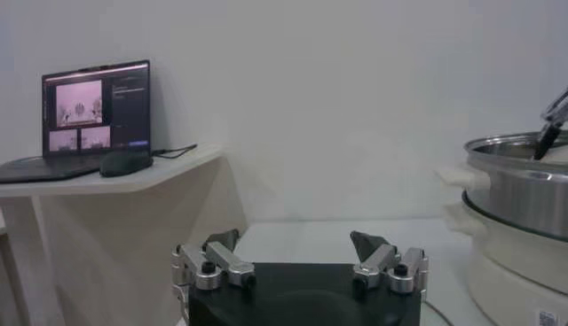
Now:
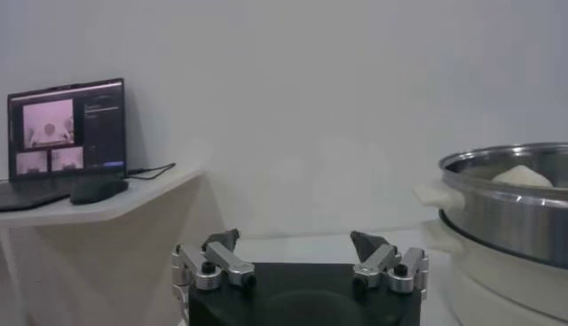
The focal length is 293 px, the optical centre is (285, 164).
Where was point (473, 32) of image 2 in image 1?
[506, 15]
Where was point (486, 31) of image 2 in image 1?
[521, 14]
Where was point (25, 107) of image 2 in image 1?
[58, 87]
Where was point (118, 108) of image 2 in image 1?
[144, 89]
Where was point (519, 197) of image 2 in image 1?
[550, 176]
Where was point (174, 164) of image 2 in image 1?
[196, 145]
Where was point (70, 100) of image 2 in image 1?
[99, 81]
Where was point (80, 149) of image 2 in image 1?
[107, 128]
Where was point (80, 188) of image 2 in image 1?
[109, 160]
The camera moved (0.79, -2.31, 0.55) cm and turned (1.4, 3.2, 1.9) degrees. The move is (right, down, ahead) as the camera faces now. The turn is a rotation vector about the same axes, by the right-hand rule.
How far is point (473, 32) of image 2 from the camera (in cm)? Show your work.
In image 1: (506, 15)
Lens distortion: small
Corrected for the turn = (506, 15) rotated by (-1.4, -3.2, -1.9) degrees = (474, 23)
Disparity in y = 23 - 32 = -9 px, too small to triangulate
Depth by eye: about 64.9 cm
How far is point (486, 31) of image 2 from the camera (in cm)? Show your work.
In image 1: (521, 14)
Lens distortion: small
Corrected for the turn = (521, 14) rotated by (-1.4, -3.2, -1.9) degrees = (488, 22)
Disparity in y = 22 - 31 = -9 px, too small to triangulate
Depth by eye: about 64.4 cm
